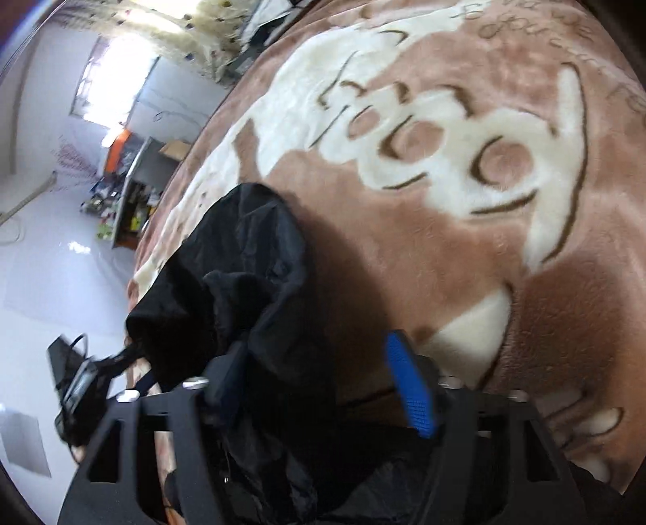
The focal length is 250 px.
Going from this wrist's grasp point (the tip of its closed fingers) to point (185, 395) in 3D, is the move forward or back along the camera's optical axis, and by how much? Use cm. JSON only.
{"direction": "back", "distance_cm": 6.0}

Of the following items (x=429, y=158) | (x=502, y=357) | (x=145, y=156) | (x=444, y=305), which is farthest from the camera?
(x=145, y=156)

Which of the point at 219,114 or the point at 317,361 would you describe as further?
the point at 219,114

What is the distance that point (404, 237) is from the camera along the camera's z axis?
0.15 metres

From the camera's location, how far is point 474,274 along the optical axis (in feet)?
0.37

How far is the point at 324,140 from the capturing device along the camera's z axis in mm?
228

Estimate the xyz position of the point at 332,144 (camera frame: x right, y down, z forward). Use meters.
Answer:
(0.010, -0.123, 0.219)

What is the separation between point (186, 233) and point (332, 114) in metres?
0.42

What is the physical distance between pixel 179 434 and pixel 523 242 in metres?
0.16

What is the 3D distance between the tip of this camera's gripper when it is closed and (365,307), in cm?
4.2

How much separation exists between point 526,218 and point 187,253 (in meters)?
0.30

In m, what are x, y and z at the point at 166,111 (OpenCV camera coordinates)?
(-1.002, -1.039, 1.133)

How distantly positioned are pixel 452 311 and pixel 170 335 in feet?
0.81

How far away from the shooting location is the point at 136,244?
155.9cm

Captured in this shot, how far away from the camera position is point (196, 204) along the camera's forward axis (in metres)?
0.49

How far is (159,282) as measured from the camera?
24.4cm

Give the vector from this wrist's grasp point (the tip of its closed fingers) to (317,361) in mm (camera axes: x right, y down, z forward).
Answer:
(-3, 11, 1)

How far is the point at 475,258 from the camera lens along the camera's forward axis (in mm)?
115

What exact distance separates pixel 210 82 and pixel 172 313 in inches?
60.31

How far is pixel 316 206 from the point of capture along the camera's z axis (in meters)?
0.21

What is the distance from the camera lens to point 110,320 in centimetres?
121.9

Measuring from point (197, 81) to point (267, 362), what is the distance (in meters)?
1.66

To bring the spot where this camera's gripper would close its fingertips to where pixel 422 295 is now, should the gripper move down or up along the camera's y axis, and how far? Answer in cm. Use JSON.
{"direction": "up", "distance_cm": 2.4}

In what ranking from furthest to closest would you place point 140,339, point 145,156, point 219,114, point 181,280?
point 145,156 → point 219,114 → point 181,280 → point 140,339

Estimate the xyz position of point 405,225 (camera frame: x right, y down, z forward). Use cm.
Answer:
(5.2, -3.0, 14.9)

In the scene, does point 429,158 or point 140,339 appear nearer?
point 429,158

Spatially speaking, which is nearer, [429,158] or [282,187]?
[429,158]
